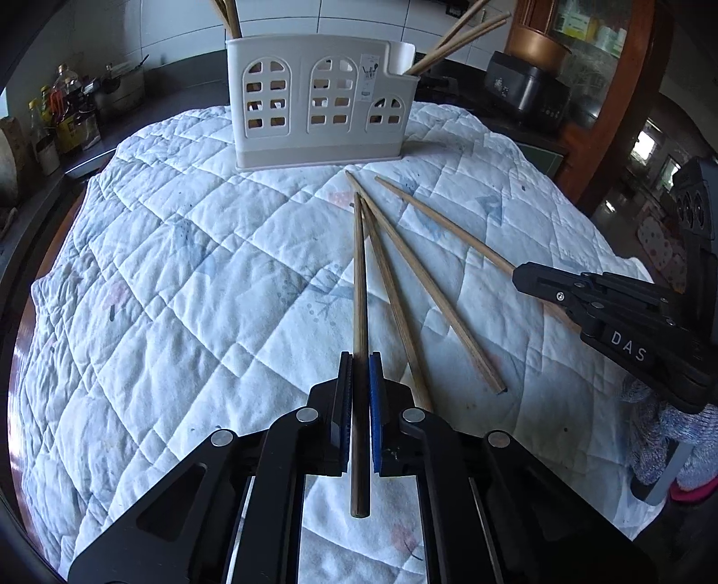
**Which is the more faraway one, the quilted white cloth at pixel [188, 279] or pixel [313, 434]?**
quilted white cloth at pixel [188, 279]

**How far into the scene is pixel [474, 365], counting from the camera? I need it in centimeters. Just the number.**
15.6

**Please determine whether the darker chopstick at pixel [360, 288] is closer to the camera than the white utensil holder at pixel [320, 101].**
Yes.

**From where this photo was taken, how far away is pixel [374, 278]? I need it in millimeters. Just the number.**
188

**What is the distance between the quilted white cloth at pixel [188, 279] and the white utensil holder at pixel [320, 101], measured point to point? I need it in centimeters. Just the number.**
19.4

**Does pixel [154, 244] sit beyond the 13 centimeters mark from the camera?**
Yes.

